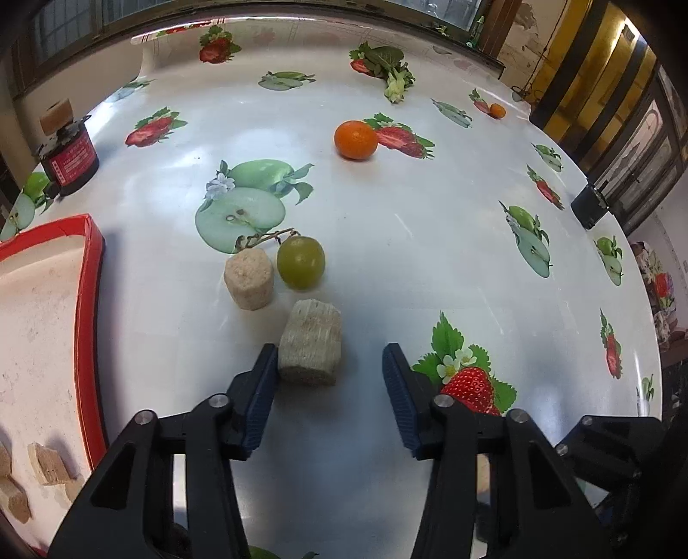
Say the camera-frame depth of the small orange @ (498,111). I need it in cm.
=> 38 centimeters from the camera.
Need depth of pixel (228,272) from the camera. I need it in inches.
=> About 5 inches.
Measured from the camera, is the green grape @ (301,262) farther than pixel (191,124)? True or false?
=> false
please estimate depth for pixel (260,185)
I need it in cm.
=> Somewhere near 18 centimeters.
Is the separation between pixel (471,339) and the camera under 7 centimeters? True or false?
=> false
